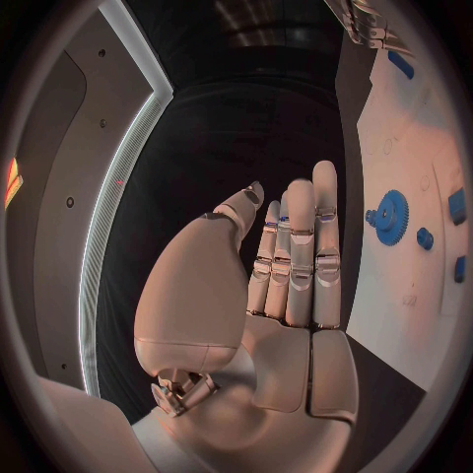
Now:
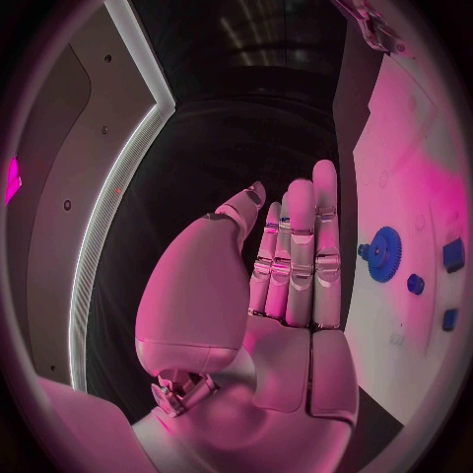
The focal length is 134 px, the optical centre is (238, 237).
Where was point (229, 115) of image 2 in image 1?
[229, 97]
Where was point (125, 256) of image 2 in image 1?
[131, 246]
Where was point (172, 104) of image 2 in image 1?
[170, 91]
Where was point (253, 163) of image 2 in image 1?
[256, 142]
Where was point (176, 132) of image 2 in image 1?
[176, 118]
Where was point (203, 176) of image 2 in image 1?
[205, 159]
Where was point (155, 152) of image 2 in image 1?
[155, 140]
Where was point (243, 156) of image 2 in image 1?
[245, 136]
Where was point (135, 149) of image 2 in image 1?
[135, 139]
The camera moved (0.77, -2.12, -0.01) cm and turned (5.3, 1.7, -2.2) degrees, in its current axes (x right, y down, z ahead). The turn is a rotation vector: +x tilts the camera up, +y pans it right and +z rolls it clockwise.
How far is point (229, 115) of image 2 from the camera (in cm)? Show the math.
In image 1: (229, 97)
Lens distortion: too large to triangulate
Estimated depth ≈ 94.2 cm
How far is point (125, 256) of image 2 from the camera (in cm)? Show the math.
In image 1: (131, 246)
Lens distortion: too large to triangulate
Estimated depth ≈ 83.2 cm
